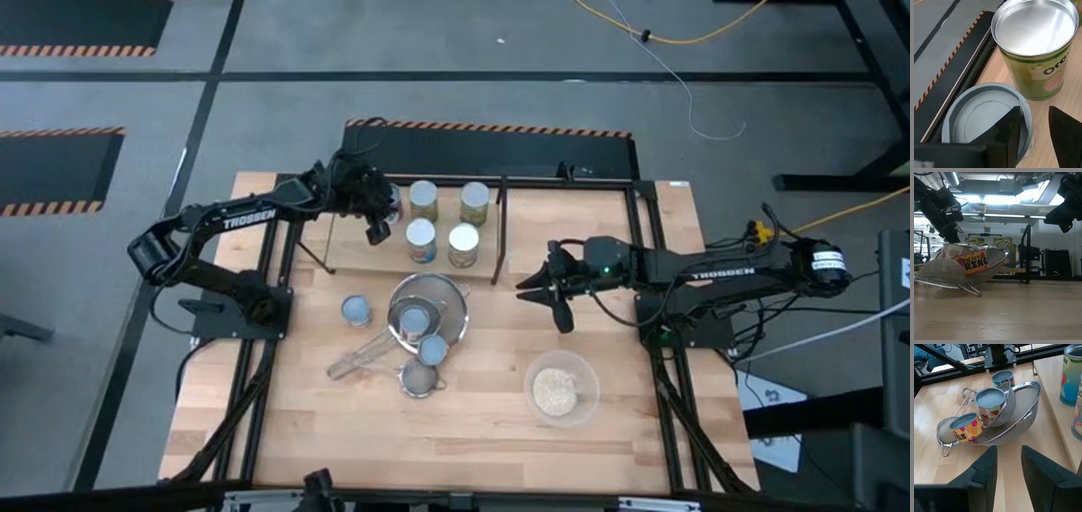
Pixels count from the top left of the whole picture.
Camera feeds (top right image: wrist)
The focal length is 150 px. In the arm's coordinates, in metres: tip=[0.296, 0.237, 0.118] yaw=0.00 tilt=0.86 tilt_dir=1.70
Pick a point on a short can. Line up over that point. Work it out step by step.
Short can: pixel (988, 116)
Where the gripper would land: (1033, 111)
Offset right in the image ≈ -0.034 m
Offset up in the image ≈ -0.002 m
Image right, in the arm's axes = (cos(yaw), sin(yaw)) = (cos(0.00), sin(0.00)) = (1.000, 0.000)
Image up, in the arm's axes = (-sin(yaw), cos(yaw)) = (0.000, 1.000)
Move = offset right × image right + offset up × image up = -0.034 × (1.000, 0.000) + (-0.002) × (0.000, 1.000) = (-0.034, -0.002) m
Goal = tip + move = (0.296, 0.237) + (-0.034, -0.002) = (0.262, 0.235) m
Distance to move = √((-0.034)² + (-0.002)²) = 0.034 m
Lined up before moving (within 0.02 m)? 0.034 ≥ 0.02, so no
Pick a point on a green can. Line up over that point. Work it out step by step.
Green can: pixel (1035, 46)
Where the gripper would land: (1033, 111)
Offset right in the image ≈ 0.004 m
Offset up in the image ≈ 0.040 m
Image right, in the arm's axes = (cos(yaw), sin(yaw)) = (cos(0.00), sin(0.00)) = (1.000, 0.000)
Image up, in the arm's axes = (-sin(yaw), cos(yaw)) = (0.000, 1.000)
Move = offset right × image right + offset up × image up = 0.004 × (1.000, 0.000) + 0.040 × (0.000, 1.000) = (0.004, 0.040) m
Goal = tip + move = (0.296, 0.237) + (0.004, 0.040) = (0.300, 0.277) m
Distance to move = √(0.004² + 0.040²) = 0.040 m
Lined up before moving (within 0.02 m)? 0.040 ≥ 0.02, so no
